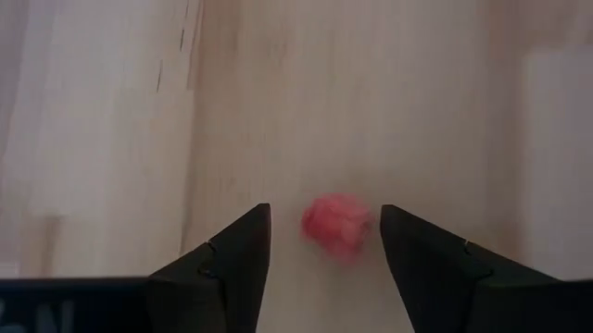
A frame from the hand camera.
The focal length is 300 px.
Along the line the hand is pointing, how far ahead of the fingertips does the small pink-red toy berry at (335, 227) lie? 0.4 in
